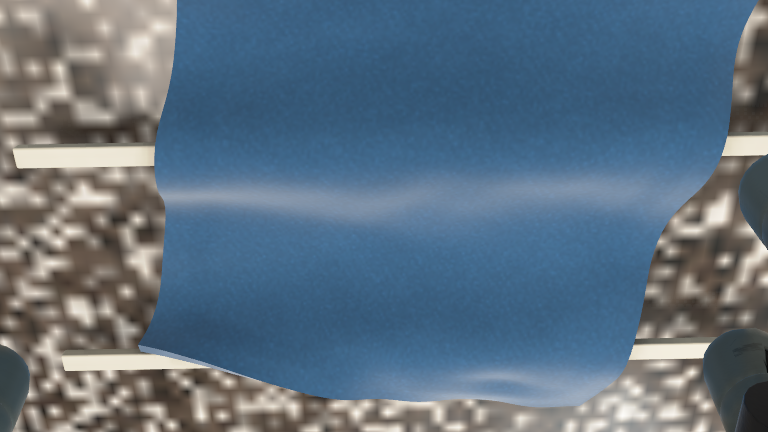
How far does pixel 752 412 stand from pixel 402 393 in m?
0.201

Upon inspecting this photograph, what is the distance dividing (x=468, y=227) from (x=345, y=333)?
0.217 ft

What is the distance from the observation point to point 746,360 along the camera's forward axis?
0.132 metres

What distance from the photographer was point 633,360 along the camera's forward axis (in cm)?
33.3

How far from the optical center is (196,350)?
29.5cm

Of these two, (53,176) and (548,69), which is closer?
(548,69)

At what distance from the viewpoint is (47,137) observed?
11.21 inches

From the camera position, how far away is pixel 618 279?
0.297 metres

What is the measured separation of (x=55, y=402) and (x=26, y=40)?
0.167 metres

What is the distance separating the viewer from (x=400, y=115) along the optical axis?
25.9 centimetres

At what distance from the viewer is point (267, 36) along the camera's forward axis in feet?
0.848

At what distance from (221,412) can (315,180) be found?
0.139m

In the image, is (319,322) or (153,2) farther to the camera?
(319,322)

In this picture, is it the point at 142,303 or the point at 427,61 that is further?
the point at 142,303

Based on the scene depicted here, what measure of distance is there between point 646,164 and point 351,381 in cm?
14.3

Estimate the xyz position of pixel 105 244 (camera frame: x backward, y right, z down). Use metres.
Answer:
(-0.304, -0.116, 0.012)

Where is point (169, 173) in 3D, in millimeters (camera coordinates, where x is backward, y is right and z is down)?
(-261, -77, -15)

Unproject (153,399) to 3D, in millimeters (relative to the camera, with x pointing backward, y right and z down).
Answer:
(-338, -107, 85)

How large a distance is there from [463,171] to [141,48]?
12.8 cm

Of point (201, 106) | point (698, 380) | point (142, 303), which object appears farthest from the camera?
point (698, 380)

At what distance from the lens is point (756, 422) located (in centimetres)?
11.6

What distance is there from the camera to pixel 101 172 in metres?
0.291

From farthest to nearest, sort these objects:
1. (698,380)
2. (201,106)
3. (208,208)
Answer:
(698,380), (208,208), (201,106)
